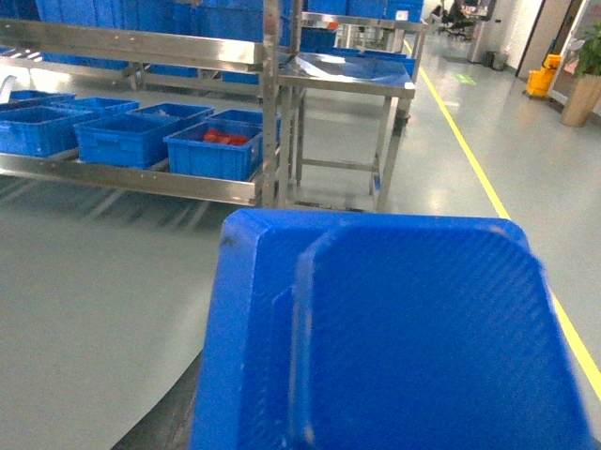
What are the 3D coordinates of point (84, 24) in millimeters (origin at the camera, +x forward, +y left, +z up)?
(1389, 828, 775)

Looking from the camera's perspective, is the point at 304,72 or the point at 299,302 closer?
the point at 299,302

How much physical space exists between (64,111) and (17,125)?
0.355m

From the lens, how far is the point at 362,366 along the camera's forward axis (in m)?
0.061

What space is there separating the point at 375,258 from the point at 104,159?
6.216 feet

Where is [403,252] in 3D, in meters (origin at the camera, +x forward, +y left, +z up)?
(0.067, -0.017, -0.003)

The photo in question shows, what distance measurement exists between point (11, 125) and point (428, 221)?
2.061 m

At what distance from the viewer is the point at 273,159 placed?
1673mm

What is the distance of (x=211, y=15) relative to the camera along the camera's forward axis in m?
1.704

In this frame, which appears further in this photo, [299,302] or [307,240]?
[307,240]

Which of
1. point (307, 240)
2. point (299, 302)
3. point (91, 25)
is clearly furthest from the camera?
point (91, 25)

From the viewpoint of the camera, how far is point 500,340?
2.60 inches

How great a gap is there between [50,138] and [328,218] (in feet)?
6.657

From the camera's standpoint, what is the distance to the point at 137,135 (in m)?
1.617

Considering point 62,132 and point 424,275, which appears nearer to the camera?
point 424,275

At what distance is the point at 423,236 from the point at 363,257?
0.012m

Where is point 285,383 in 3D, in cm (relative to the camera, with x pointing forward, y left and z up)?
(6.6, 0.4, -2.6)

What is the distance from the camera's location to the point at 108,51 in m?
1.369

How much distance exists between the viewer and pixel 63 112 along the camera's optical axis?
192.4 centimetres

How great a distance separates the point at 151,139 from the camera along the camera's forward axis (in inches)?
66.86

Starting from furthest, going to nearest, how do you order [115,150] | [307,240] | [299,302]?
[115,150] → [307,240] → [299,302]

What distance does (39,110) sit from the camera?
6.091 ft

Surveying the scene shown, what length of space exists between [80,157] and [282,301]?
1949mm
